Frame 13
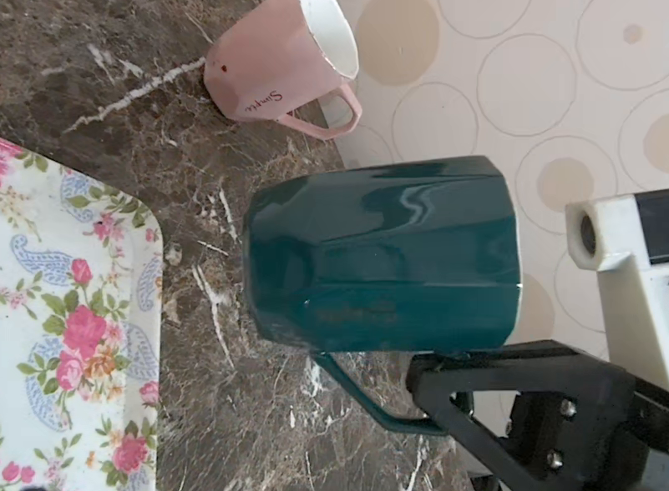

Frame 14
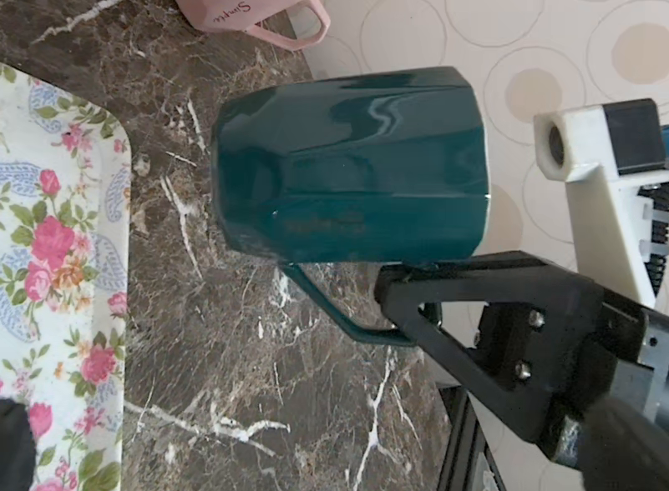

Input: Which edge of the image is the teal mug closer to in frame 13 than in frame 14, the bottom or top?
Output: bottom
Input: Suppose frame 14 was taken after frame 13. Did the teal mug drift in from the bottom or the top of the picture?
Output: the bottom
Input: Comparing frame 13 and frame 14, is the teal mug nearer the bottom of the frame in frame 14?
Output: no
